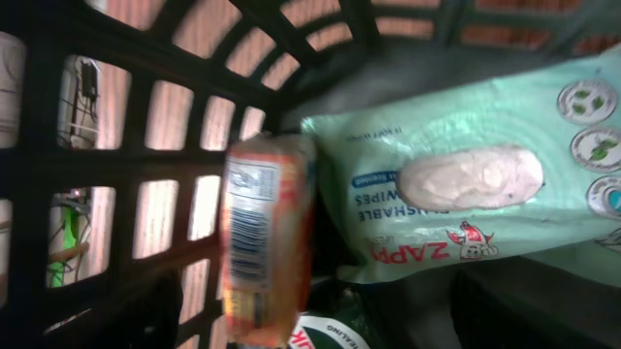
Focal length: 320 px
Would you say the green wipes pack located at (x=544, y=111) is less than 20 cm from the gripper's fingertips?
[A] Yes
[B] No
[A]
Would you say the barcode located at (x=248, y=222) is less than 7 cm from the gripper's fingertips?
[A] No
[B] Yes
[B]
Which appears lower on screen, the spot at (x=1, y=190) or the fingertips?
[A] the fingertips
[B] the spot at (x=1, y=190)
[A]
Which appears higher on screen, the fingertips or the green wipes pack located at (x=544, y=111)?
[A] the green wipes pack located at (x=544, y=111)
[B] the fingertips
[A]
